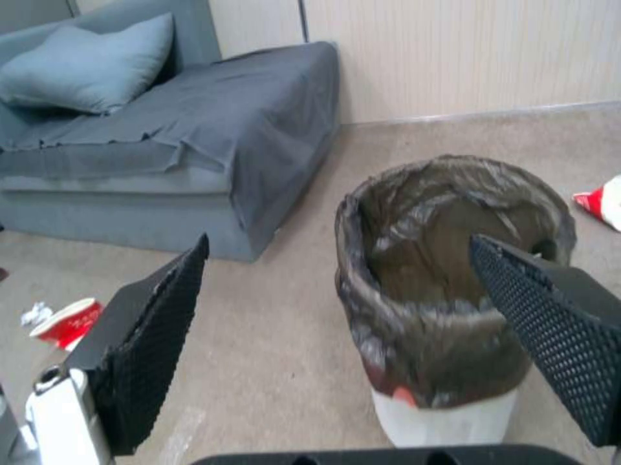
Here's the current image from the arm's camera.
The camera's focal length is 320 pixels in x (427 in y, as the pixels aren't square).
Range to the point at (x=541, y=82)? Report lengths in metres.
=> Around 1.150 m.
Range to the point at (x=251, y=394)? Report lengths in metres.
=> Around 0.619 m.
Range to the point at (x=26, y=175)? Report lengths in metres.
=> Around 1.159 m.
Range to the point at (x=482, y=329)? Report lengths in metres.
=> Around 0.288 m.
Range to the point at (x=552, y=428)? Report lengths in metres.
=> Around 0.466 m.
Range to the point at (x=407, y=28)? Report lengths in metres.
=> Around 1.232 m.
